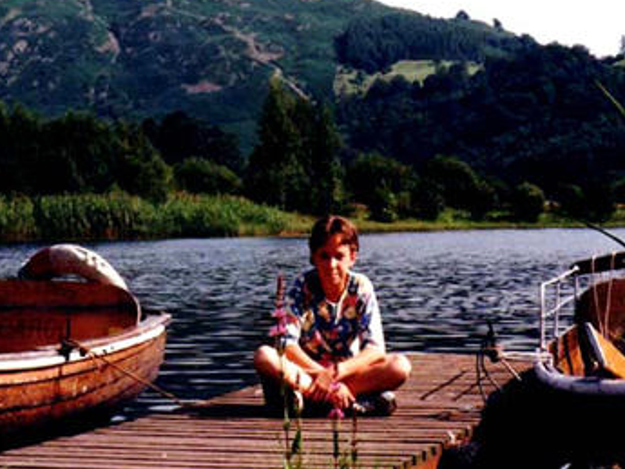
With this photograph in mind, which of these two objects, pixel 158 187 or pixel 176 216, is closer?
pixel 176 216

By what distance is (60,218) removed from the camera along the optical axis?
4887cm

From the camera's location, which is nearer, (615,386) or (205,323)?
(615,386)

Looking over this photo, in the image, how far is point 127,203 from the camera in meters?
51.8

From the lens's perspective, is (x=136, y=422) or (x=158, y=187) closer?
(x=136, y=422)

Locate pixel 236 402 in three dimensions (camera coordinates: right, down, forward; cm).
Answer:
(-67, 147, 942)

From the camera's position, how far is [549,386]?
7.33 m

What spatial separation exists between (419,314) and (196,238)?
114 feet

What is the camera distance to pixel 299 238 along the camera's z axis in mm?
59373

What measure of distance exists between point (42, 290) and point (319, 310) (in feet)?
12.4

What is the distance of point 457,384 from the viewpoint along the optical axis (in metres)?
10.6

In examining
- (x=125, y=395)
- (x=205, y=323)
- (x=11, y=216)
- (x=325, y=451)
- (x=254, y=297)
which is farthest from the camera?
(x=11, y=216)

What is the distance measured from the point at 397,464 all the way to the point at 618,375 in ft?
6.24

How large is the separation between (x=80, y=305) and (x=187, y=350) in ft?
22.3

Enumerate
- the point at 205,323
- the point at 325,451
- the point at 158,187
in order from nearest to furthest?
1. the point at 325,451
2. the point at 205,323
3. the point at 158,187

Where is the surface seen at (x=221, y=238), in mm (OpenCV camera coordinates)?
(-4774, 195, 56951)

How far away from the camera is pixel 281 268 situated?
33.8 metres

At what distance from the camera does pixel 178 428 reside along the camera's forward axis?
8.15 metres

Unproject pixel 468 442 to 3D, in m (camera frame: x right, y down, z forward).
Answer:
(1.15, 1.54, 7.90)

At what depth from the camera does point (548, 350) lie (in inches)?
344

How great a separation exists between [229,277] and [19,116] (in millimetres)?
40510

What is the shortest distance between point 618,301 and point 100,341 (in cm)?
469

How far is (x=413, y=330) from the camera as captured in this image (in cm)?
1936
